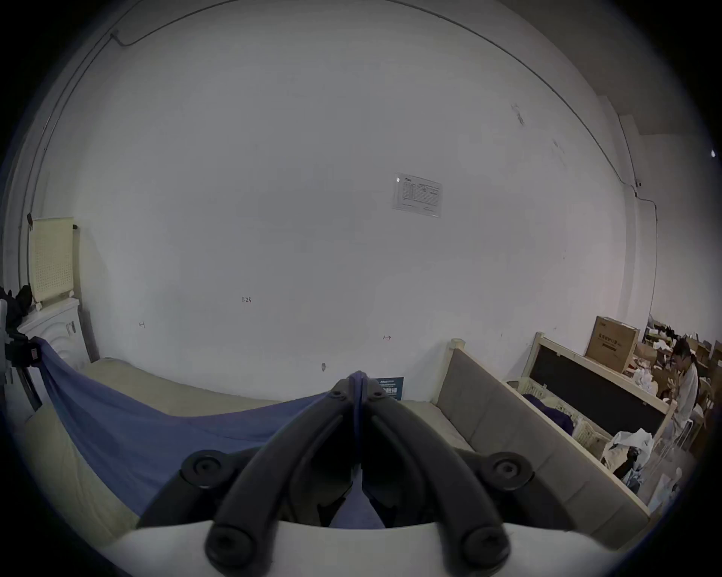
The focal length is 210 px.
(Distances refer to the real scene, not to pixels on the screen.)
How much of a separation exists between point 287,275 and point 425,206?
64.7cm

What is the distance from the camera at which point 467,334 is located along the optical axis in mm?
1024

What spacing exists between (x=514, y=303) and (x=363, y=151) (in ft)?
3.780

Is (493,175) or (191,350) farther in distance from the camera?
(493,175)

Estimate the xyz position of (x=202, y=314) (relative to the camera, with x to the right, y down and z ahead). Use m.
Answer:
(-0.683, 0.108, 0.755)

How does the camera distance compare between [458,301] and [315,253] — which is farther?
[458,301]

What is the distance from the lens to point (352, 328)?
0.896m

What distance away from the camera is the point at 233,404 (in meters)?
0.750

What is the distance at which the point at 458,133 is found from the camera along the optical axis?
815 millimetres

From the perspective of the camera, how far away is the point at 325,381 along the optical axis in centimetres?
91.9

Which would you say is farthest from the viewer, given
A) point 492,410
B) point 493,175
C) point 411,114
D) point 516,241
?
point 516,241

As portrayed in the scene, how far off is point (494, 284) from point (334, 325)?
85.6cm

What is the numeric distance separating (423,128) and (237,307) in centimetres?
114.0

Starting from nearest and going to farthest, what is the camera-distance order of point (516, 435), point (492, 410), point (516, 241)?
1. point (516, 435)
2. point (492, 410)
3. point (516, 241)

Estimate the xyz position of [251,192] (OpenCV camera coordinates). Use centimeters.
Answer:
(-43.1, -38.0, 71.2)

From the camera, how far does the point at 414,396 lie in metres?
1.034

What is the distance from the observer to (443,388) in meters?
0.919

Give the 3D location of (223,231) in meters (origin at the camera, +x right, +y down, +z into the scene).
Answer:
(-0.548, -0.231, 0.718)

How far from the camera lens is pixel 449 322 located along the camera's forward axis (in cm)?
98.6

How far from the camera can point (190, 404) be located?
64.6 centimetres

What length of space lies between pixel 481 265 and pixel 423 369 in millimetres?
603

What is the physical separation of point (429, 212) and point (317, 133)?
0.583 meters

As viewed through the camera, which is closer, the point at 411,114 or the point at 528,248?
the point at 411,114
